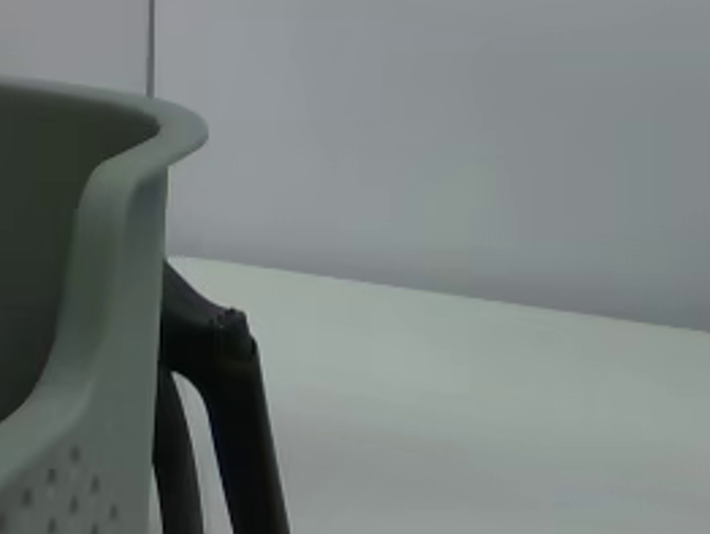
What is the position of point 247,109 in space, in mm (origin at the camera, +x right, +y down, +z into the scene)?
(-58, -86, 899)

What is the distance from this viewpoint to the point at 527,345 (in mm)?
815

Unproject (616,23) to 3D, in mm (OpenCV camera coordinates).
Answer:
(132, -124, 836)

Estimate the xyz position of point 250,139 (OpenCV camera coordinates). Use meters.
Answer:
(-0.057, -0.070, 0.904)

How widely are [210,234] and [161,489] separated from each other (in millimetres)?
429

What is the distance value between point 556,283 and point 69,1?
30.7 cm

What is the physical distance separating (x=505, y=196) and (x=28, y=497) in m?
0.613

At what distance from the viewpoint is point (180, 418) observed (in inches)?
19.79

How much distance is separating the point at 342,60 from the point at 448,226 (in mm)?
105

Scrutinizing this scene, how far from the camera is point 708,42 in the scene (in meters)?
0.827

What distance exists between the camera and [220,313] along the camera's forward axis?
49.0 centimetres

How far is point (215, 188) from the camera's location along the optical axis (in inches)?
36.13

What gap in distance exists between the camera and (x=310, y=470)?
657mm

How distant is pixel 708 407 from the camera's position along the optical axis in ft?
2.454

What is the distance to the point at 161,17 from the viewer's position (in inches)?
35.27

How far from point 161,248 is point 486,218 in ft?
1.850

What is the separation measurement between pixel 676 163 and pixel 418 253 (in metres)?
0.147

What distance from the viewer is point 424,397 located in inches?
29.08
